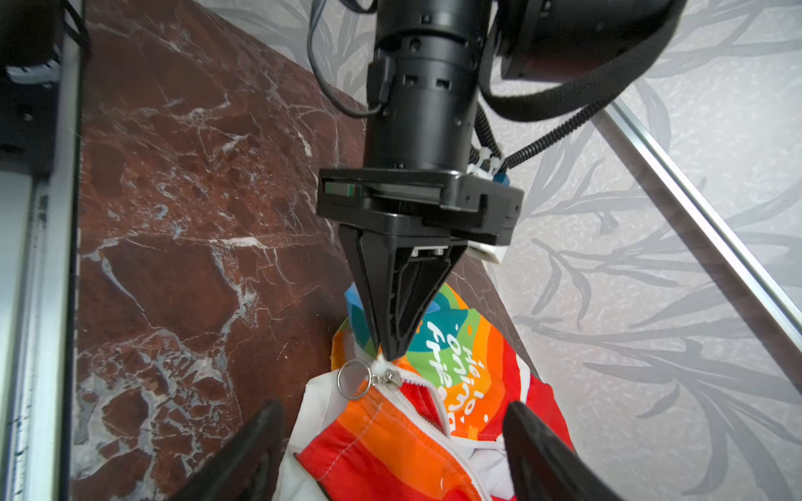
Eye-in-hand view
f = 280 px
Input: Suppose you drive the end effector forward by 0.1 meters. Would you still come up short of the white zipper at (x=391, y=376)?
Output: no
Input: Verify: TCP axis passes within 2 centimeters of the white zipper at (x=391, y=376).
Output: no
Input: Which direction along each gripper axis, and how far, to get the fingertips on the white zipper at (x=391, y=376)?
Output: 0.002 meters to the right, 0.049 meters down and 0.057 meters forward
